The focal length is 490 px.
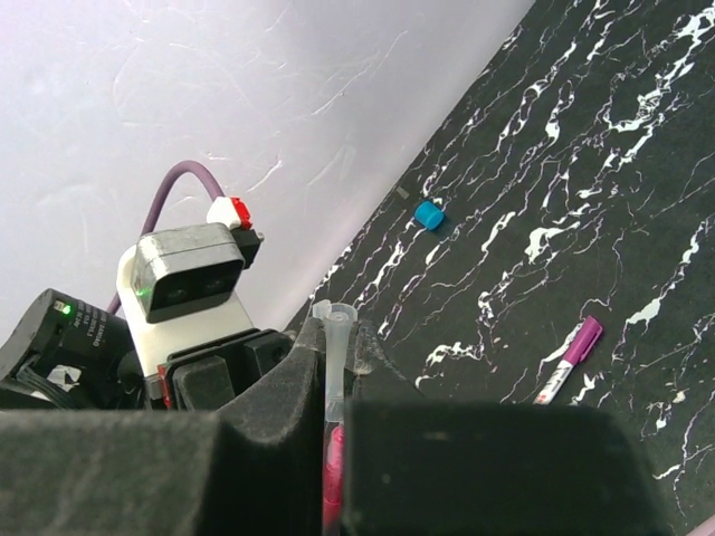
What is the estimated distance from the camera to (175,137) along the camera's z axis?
0.568m

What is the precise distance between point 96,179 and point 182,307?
404 millimetres

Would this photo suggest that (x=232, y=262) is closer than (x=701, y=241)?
Yes

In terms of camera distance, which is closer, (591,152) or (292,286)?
(591,152)

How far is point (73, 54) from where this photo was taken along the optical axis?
0.496 m

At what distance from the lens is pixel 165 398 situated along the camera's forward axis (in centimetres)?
22.2

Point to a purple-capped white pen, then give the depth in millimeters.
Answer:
(569, 360), 383 millimeters

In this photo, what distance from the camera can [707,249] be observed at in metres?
0.358

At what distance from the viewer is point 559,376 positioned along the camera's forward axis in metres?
0.383

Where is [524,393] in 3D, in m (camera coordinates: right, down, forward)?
(0.142, 0.107, 0.406)

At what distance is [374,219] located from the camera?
2.196ft

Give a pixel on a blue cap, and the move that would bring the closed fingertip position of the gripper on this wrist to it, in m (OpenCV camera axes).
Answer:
[430, 214], offset (0.091, -0.082, 0.422)

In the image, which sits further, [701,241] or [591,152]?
[591,152]

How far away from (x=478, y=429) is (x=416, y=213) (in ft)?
1.852

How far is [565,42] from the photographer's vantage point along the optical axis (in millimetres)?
569

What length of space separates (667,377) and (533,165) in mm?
260

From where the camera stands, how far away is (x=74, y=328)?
10.22 inches

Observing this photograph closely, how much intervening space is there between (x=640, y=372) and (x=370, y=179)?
43.7 centimetres

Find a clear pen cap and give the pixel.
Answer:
(336, 363)

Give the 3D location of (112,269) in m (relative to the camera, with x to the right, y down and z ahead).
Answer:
(-0.302, 0.002, 0.600)
